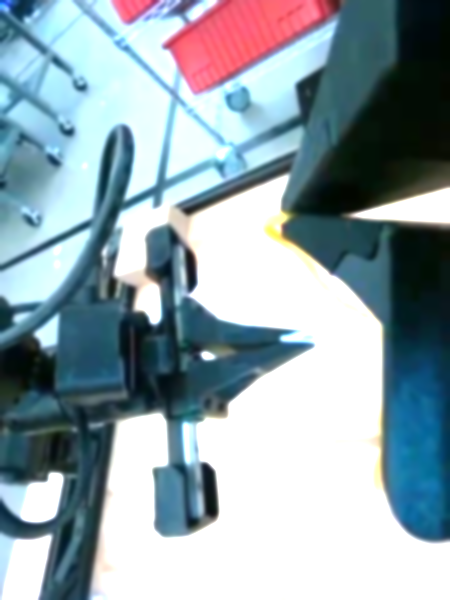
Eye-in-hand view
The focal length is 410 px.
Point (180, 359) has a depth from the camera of 25.2 centimetres.
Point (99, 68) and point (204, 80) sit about 252.6 centimetres from each other.
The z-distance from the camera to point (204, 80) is 136.5 centimetres.
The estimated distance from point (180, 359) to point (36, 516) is 52.8 centimetres.
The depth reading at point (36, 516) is 62.5 centimetres.
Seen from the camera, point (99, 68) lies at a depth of 332.0 centimetres.
